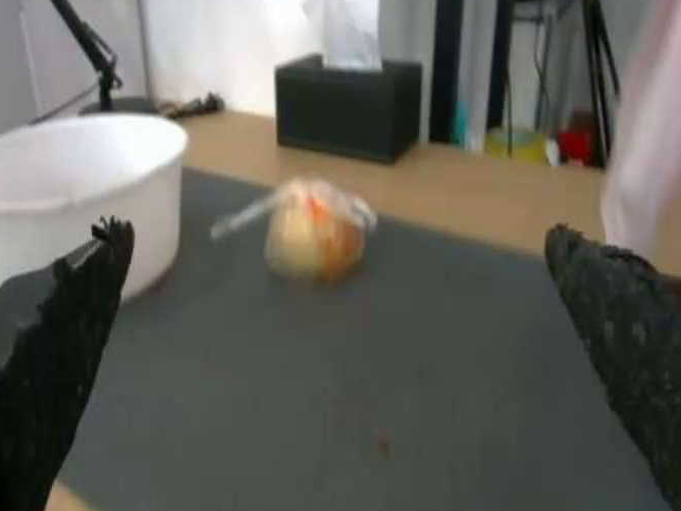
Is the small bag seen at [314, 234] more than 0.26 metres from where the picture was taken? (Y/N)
Y
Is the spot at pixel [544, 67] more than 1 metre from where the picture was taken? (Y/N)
Y
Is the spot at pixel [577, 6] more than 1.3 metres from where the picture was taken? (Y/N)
Y
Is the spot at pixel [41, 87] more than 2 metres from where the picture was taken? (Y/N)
N
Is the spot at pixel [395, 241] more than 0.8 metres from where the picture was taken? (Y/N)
N
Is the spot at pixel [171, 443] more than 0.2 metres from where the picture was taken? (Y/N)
Y
